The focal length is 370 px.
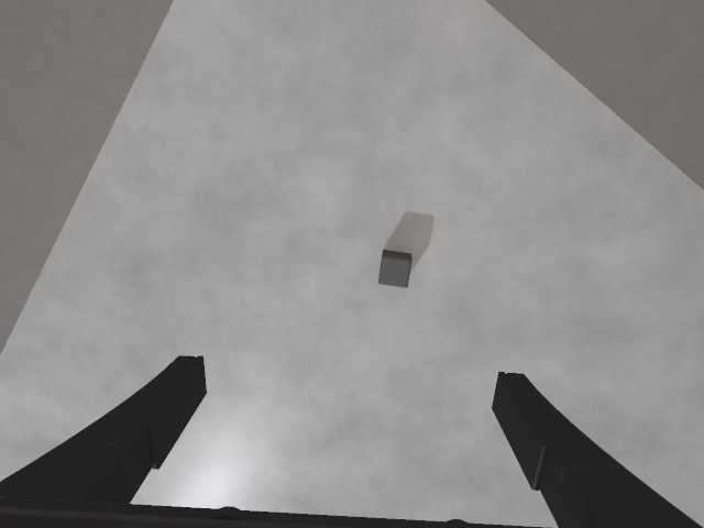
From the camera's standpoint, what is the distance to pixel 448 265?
0.291m

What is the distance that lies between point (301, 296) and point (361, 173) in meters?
0.113

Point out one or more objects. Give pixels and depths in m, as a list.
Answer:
- block (395, 268): 0.273 m

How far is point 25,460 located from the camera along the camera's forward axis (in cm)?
39.6

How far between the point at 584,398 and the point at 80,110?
5.015 feet

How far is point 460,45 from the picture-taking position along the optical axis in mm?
249

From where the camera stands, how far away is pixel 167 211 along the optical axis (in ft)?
0.993

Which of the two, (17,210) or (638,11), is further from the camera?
(17,210)

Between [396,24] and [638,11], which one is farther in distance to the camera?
[638,11]

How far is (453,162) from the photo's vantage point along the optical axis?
0.270m

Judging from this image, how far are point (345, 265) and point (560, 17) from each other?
1127 millimetres

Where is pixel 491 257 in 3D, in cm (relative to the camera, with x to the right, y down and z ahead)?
(10.8, -0.5, 28.6)

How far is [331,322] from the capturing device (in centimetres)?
31.5

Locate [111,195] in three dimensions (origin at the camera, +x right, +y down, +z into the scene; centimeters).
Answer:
(-19.8, -5.7, 30.4)

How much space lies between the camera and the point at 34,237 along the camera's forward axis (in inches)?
52.97

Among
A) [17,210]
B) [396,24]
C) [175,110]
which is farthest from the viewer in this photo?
[17,210]

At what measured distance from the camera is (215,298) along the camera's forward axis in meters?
0.320

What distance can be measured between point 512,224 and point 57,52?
4.947 ft
